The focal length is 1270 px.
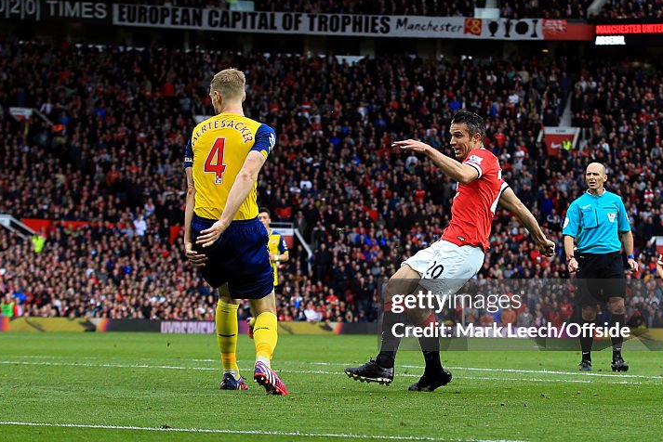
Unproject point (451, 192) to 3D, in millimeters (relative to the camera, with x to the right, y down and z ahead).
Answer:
(3924, -930, 41854)

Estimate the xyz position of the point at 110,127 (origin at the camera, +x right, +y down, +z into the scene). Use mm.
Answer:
(-7628, -3222, 43627)

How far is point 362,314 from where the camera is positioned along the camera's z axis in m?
37.1

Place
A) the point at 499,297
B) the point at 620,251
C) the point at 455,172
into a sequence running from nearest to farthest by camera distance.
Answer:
1. the point at 455,172
2. the point at 620,251
3. the point at 499,297

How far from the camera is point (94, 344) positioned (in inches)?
934

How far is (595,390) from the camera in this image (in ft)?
37.8

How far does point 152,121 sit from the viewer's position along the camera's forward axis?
44.5 metres

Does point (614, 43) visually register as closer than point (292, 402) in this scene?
No

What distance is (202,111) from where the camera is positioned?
151 ft

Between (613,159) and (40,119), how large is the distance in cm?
1973

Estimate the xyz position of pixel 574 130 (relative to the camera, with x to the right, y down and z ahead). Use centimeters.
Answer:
(882, -330, 4664)

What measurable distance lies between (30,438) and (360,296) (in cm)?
3058

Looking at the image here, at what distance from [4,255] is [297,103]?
14180 mm

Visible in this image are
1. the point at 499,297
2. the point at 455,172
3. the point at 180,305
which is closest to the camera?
the point at 455,172

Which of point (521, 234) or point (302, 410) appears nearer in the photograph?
point (302, 410)

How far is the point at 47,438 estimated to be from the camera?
7102 mm

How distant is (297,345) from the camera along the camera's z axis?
2473 cm

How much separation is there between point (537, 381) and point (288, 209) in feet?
89.6

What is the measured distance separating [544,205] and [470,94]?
8989 millimetres

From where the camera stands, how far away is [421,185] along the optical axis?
42.0m

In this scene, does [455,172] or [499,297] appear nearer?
[455,172]

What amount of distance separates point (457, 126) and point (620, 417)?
3356 millimetres

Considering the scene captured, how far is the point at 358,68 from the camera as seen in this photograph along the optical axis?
4927cm
